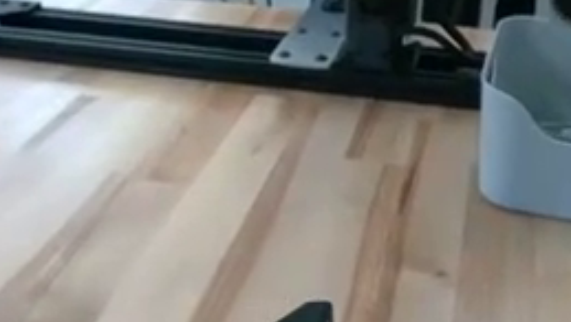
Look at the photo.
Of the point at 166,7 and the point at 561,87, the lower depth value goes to the point at 561,87.
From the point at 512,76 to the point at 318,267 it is 22.4 cm.
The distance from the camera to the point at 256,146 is 51.9 cm.
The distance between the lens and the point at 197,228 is 43.6 cm.
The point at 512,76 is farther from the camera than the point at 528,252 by 10.9 cm.
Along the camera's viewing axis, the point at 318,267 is 40.0 cm out.
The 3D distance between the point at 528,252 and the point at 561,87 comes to 16.7 cm.
